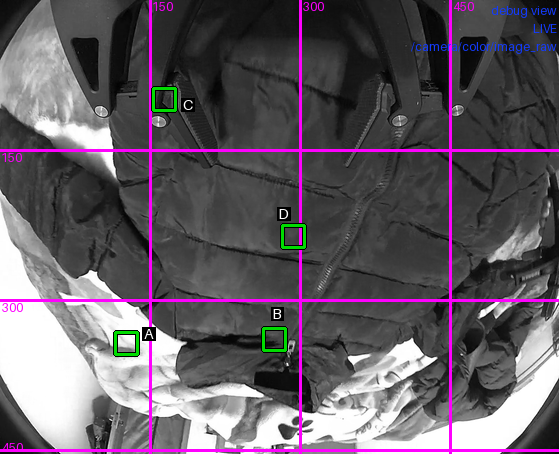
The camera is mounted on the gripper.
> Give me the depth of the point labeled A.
~0.360 m.
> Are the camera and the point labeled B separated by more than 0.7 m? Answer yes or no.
No.
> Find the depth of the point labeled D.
~0.191 m.
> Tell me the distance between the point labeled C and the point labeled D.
~0.153 m.
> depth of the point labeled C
~0.063 m.
